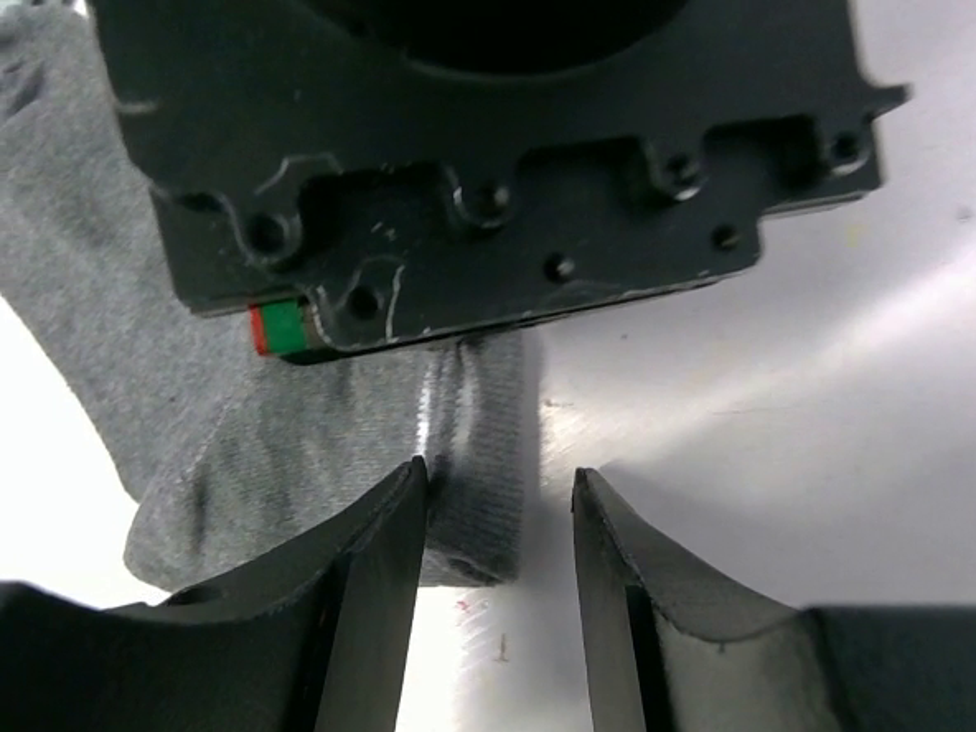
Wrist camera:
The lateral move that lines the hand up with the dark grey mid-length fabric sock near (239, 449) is 6.9 centimetres to the left.
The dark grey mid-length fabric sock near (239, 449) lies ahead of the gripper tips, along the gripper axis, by 1.4 centimetres.
